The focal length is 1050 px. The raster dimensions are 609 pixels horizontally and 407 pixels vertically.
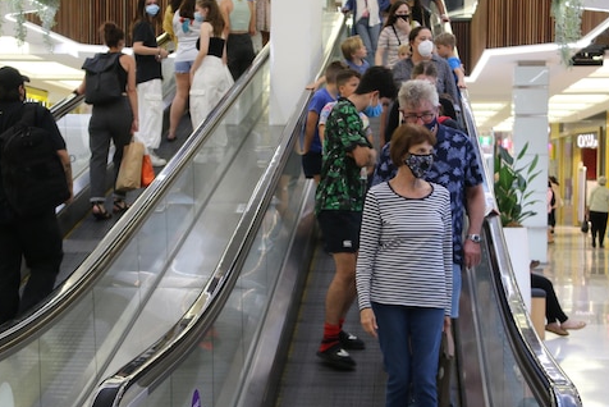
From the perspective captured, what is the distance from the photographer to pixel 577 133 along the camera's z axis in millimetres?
40940

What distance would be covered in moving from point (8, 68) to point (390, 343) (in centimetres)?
286

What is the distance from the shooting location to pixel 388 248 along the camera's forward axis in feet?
14.9

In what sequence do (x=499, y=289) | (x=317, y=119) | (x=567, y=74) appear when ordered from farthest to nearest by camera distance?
(x=567, y=74)
(x=317, y=119)
(x=499, y=289)

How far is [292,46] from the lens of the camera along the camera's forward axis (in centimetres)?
1110

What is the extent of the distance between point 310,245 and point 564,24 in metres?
5.83

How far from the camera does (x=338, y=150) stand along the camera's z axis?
5942mm

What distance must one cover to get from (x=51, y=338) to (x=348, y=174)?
1.92 meters

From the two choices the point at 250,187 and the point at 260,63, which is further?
the point at 260,63

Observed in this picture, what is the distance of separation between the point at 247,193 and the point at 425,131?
4398 millimetres

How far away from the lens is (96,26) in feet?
57.2

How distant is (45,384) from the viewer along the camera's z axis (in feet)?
16.1

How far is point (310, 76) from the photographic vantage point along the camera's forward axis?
1130 centimetres

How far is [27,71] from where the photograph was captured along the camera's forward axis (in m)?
21.5

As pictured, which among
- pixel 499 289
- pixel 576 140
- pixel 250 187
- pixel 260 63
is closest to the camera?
pixel 499 289

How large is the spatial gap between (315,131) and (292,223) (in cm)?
103

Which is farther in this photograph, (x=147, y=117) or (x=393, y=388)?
(x=147, y=117)

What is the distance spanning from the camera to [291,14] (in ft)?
36.4

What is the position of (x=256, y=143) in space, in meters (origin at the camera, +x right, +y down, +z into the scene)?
(-0.44, -0.55, 9.65)

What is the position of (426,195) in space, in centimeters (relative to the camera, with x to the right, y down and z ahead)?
(53, -4, 458)

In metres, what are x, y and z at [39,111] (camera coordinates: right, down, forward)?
(-1.49, -0.51, 5.82)

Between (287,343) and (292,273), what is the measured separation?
1.01 meters

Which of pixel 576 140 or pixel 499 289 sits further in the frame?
pixel 576 140
